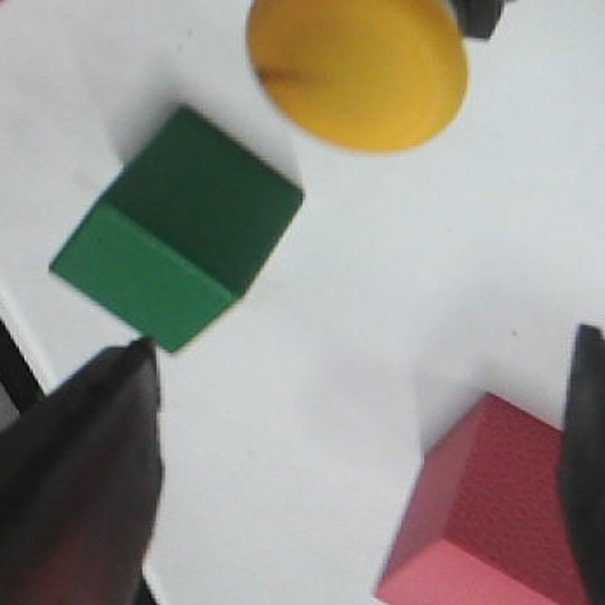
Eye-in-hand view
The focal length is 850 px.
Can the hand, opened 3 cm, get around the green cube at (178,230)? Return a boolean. false
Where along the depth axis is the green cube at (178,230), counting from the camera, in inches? 9.0 in
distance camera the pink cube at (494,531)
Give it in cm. 25.9 cm
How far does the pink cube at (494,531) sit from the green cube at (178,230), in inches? 5.2 in
